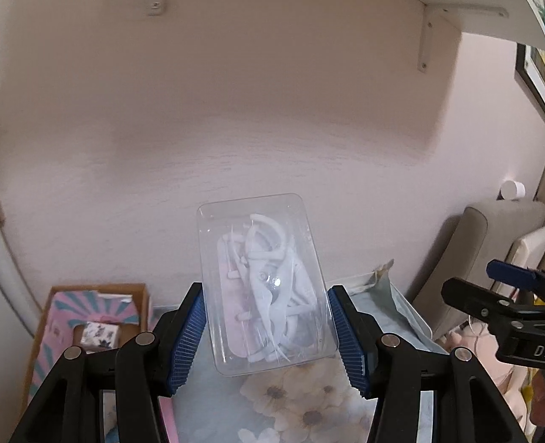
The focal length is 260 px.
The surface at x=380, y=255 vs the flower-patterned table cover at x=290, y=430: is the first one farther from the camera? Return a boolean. true
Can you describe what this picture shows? Two black gripper fingers are around a clear plastic container with white items inside, above a grey surface with a flower pattern, next to a plain pale wall.
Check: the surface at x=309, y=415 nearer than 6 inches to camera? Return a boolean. false
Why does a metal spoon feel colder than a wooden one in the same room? Metal conducts heat away from your hand faster than wood does.
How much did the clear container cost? The photo doesn't show its price, so I can't tell.
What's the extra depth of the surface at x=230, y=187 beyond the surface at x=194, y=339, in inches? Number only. 10.1
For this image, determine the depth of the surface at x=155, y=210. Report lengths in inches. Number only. 13.0
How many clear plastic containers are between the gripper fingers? Just one.
